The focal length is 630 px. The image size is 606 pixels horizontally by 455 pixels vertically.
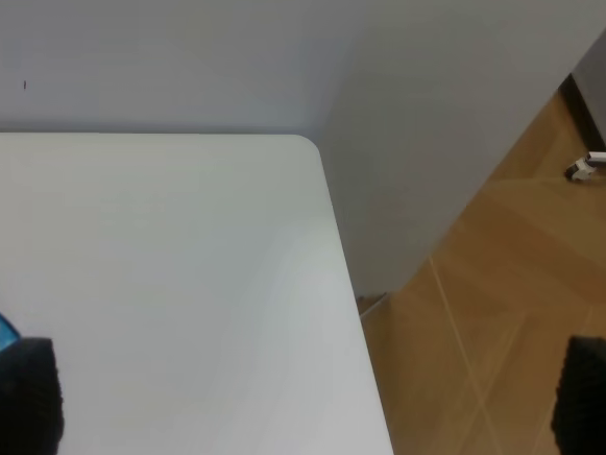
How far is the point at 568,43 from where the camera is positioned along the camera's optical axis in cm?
69.3

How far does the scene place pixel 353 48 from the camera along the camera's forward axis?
64.7cm

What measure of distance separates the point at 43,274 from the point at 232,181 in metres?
0.221

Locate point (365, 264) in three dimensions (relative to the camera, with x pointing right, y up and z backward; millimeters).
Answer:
(116, -69, -1162)

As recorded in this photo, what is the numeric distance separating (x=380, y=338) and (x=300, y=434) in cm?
90.9

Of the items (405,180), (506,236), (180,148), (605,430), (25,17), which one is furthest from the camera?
(506,236)

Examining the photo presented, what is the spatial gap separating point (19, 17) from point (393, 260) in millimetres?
777

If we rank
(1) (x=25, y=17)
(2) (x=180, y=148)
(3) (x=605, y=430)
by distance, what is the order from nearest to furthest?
(3) (x=605, y=430) → (1) (x=25, y=17) → (2) (x=180, y=148)

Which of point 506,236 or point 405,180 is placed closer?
point 405,180

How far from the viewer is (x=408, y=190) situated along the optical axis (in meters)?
0.934

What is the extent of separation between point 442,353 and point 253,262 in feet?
3.061

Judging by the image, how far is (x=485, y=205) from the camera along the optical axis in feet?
5.765

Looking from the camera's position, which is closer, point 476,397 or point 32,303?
point 32,303

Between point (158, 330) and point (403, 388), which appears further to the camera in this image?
point (403, 388)

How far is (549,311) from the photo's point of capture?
63.06 inches

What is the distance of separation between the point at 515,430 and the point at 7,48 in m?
1.259

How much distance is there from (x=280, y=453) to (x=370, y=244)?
57.9 centimetres

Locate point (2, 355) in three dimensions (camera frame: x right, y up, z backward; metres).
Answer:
(-0.048, -0.021, -0.102)

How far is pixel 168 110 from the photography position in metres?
0.690

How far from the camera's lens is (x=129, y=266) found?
2.029 feet

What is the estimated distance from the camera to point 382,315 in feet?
4.876

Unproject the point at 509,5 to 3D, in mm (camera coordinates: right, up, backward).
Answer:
(203, 218, -626)

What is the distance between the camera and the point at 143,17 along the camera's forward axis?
57.0cm
